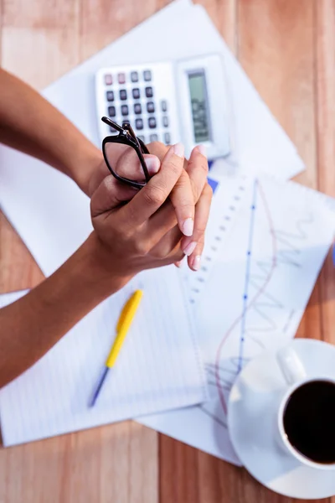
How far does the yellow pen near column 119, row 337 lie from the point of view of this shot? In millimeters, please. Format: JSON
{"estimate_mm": 973}
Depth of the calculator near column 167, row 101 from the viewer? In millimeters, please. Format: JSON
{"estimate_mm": 1002}
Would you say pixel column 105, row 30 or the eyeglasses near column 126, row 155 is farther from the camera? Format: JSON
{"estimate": "pixel column 105, row 30"}
